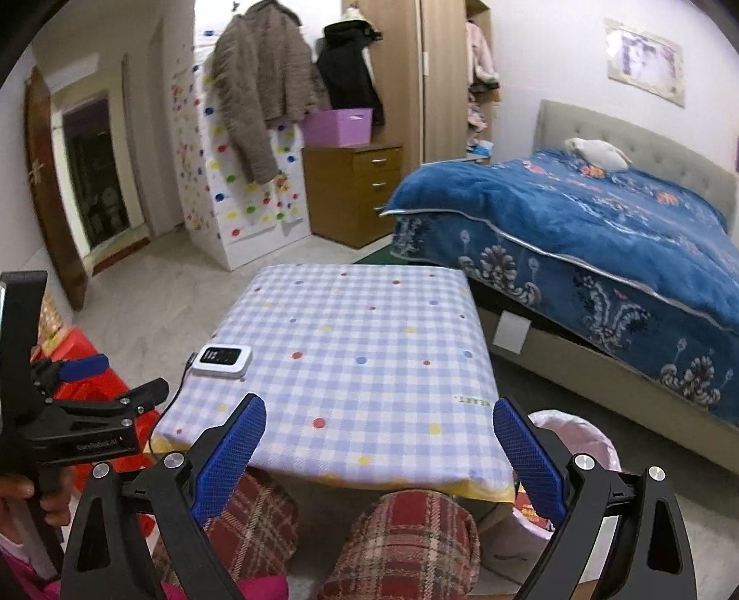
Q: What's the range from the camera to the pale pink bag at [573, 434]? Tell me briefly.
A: Around 45.1 cm.
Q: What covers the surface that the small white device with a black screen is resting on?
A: It is resting on a blue and white checked cloth with colored dots.
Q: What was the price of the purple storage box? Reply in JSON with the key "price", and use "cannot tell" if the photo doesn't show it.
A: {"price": "cannot tell"}
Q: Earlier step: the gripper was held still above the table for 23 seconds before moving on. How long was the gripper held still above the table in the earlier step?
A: 23 seconds
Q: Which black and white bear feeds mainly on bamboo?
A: The giant panda feeds mainly on bamboo.
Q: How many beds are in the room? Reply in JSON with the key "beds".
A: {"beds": 1}
